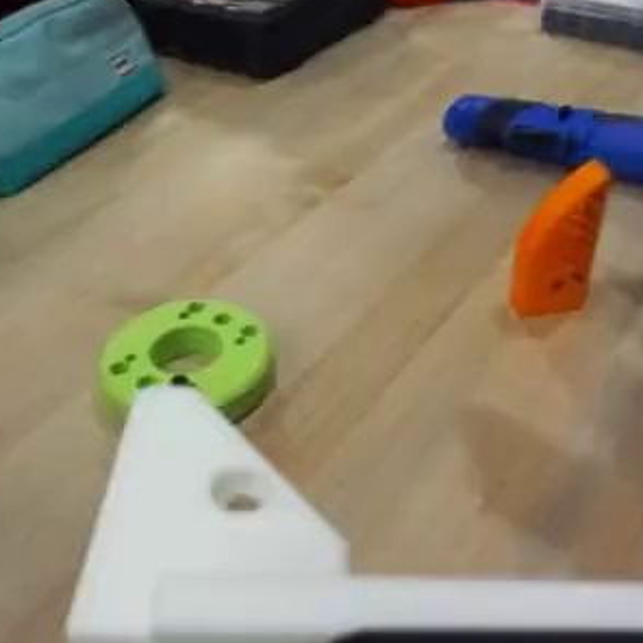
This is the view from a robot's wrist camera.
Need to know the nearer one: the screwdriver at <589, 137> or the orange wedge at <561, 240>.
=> orange wedge
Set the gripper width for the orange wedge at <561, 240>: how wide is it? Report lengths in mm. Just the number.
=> 41
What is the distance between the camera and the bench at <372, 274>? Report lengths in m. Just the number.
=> 0.492
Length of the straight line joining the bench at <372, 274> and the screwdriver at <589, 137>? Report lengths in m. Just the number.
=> 0.196
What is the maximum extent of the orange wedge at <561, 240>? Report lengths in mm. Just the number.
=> 85
